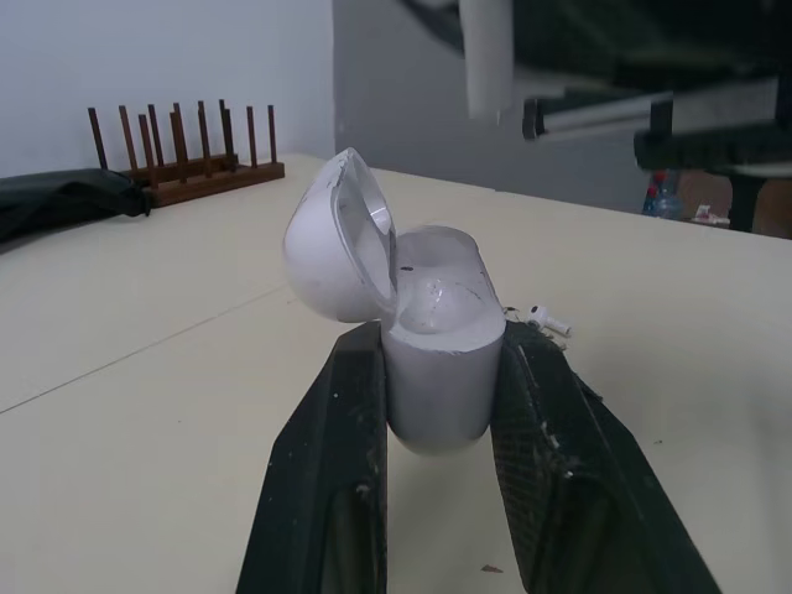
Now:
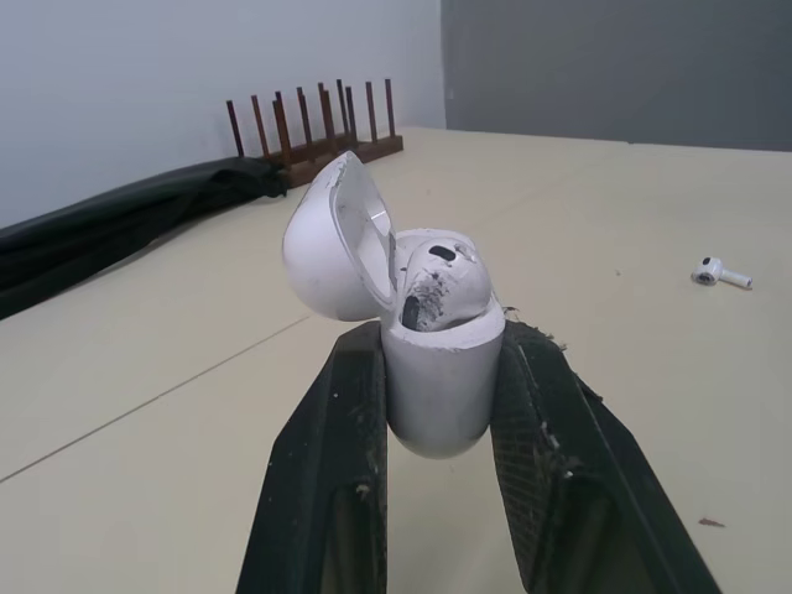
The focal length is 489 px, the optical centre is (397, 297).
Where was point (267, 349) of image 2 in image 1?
[90, 386]
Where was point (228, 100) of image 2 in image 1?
[90, 108]
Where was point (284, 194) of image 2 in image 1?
[146, 214]
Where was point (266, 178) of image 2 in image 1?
[126, 196]
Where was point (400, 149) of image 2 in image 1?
[281, 176]
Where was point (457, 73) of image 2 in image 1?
[345, 108]
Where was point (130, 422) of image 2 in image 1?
out of view
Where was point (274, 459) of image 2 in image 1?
on the gripper
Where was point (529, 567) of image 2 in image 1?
on the gripper
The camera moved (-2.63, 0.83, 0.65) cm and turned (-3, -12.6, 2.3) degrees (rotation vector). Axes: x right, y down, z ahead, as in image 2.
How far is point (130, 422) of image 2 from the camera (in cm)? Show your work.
Match in image 1: out of view, so can't triangulate
Estimated depth ≈ 23.3 cm
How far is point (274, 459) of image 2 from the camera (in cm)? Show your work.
Match in image 1: it moves with the camera, so can't triangulate
Estimated depth ≈ 6.4 cm
